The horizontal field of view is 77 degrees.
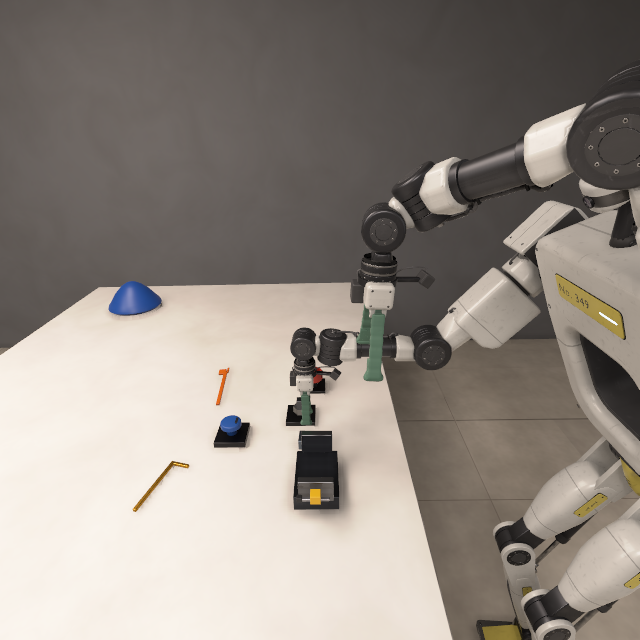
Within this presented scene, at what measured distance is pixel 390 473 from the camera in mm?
1170

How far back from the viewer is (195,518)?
3.438 feet

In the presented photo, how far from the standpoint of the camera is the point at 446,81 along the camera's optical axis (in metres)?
2.648

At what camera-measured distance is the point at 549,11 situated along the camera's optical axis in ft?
8.156

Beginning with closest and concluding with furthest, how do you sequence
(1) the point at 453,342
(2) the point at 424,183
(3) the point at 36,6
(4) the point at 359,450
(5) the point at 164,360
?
(2) the point at 424,183, (1) the point at 453,342, (4) the point at 359,450, (5) the point at 164,360, (3) the point at 36,6

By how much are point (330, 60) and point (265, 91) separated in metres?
0.464

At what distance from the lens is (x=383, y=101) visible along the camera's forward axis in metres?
2.700

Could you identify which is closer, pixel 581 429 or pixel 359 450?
pixel 359 450

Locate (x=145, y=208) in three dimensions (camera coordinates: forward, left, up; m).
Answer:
(3.009, 1.301, 0.831)

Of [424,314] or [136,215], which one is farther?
[424,314]

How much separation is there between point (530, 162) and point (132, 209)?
3.092 metres

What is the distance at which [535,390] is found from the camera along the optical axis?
2.771 metres

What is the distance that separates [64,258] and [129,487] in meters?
2.685

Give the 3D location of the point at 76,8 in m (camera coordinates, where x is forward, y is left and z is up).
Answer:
(2.500, 1.508, 1.930)

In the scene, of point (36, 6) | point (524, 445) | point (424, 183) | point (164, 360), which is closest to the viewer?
point (424, 183)

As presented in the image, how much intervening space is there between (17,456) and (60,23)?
270.3cm

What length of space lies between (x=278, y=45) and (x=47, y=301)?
2.660 m

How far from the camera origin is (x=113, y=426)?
1.389 m

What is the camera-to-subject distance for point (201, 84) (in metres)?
2.667

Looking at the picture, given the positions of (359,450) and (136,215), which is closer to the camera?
(359,450)

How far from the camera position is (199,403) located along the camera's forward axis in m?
1.497

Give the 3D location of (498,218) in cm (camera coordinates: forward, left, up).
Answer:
(301.8, -133.5, 75.9)

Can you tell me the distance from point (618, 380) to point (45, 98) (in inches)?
137.67
